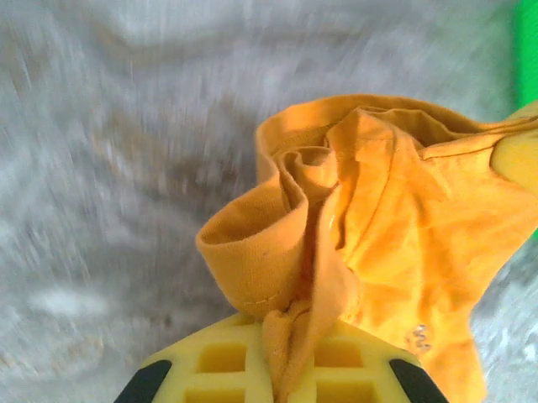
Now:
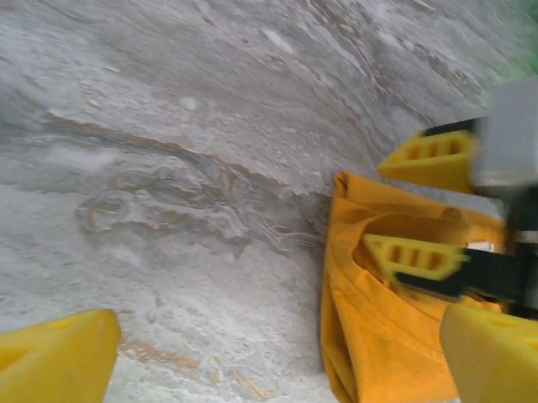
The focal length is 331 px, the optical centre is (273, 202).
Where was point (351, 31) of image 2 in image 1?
[219, 176]
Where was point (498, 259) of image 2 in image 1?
moved
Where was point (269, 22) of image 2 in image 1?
[43, 275]
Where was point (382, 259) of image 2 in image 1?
moved
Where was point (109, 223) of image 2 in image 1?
out of view
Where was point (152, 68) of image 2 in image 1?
out of view
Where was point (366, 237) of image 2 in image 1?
moved
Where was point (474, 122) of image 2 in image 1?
moved
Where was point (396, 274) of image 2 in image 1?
moved
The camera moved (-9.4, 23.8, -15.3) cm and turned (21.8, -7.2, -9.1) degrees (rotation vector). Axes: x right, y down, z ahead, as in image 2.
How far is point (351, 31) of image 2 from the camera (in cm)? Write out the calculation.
In image 1: (219, 176)
Lens distortion: small
Without the rotation = (219, 176) rotated by (-21.8, 7.2, 9.1) degrees = (255, 299)
Parallax in y = 299 - 31 = 268 px
Pixels from centre = 299 - 202 = 97 px
Depth = (focal length × move down - pixels from centre × move ahead) / parallax = (331 × 23.8 - 97 × (-15.3)) / 268 = (7877.8 - (-1484.1)) / 268 = 9361.9 / 268 = 34.9 cm
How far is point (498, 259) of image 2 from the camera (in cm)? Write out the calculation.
In image 1: it moved, so can't triangulate
Depth ≈ 15.5 cm
